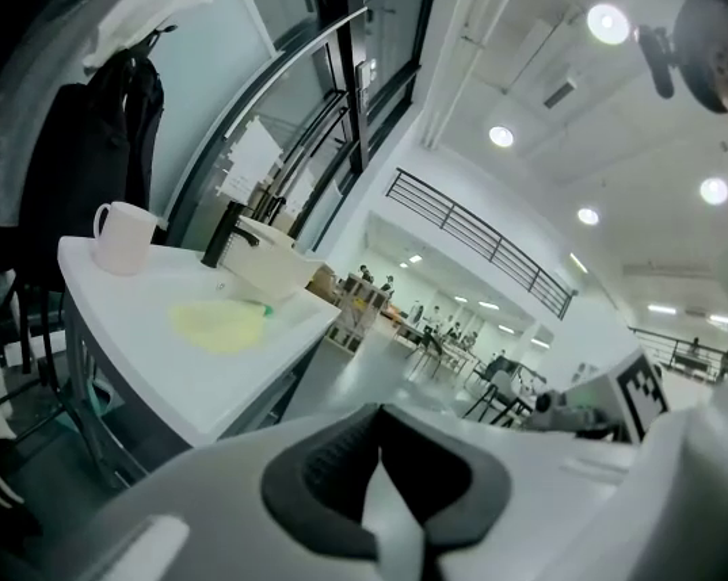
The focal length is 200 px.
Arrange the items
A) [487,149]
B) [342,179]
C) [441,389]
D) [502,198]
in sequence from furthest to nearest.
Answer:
[502,198] > [487,149] > [342,179] > [441,389]

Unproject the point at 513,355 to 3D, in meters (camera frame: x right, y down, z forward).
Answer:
(4.044, 1.738, 4.593)

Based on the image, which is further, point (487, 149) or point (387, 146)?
point (487, 149)

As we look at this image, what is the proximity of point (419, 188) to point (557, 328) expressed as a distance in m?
5.81

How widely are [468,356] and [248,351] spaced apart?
5.00m

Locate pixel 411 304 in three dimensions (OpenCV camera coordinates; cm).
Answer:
(124.7, 35.2, 525.7)

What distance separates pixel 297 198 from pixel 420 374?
3.17 meters

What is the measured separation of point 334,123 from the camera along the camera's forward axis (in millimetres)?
1849

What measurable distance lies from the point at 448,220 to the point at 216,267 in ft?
17.08

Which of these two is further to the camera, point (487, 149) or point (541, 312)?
point (541, 312)

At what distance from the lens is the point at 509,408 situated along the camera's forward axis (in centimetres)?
151.4

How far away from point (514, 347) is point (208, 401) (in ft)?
21.77

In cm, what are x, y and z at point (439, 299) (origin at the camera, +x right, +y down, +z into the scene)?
(202.4, 24.3, 522.4)

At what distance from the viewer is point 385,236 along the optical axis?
5.12 meters

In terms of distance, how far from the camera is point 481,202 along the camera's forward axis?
463.4cm

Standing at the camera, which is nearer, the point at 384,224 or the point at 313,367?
the point at 313,367

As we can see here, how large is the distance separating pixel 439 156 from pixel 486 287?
3689 mm

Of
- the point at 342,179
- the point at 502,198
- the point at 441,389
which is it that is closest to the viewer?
the point at 441,389

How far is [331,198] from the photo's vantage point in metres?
3.16

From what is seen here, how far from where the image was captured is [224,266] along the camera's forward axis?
21.01 inches

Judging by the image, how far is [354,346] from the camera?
2593 mm

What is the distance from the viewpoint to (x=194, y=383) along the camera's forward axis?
0.517ft

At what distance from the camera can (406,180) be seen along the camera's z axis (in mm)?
4667
